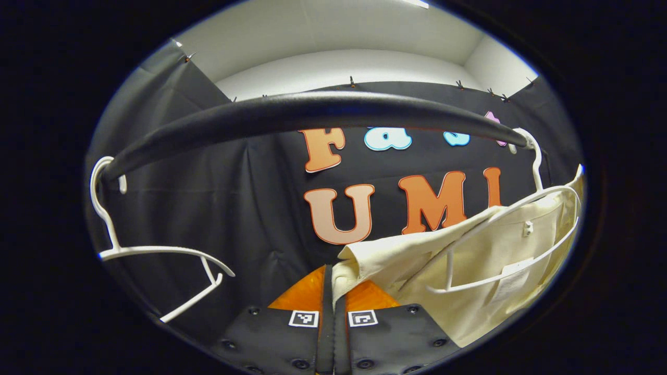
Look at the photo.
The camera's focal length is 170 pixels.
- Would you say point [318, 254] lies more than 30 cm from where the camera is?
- Yes.
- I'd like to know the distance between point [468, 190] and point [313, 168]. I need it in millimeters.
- 864 mm.
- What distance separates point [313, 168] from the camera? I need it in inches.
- 33.7 in.
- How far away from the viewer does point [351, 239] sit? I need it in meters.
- 0.803 m.
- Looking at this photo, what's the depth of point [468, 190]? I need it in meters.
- 0.688 m.
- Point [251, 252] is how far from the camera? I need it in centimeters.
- 70.2 cm.
